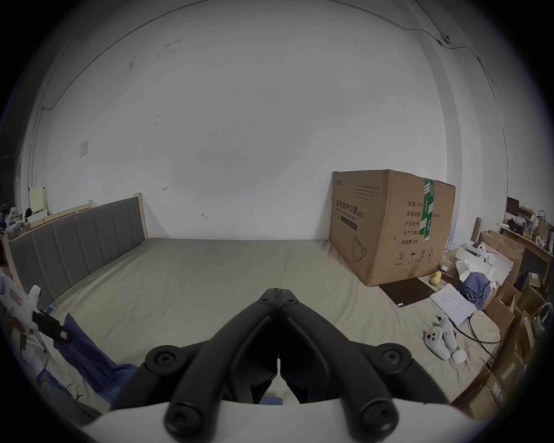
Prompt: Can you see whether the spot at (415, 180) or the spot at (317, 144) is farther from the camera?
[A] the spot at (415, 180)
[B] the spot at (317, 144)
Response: [B] the spot at (317, 144)

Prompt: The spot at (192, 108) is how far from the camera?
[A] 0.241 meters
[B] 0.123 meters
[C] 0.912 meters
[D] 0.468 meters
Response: [C] 0.912 meters

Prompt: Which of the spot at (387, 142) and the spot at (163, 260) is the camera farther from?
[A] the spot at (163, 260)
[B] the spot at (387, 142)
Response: [B] the spot at (387, 142)

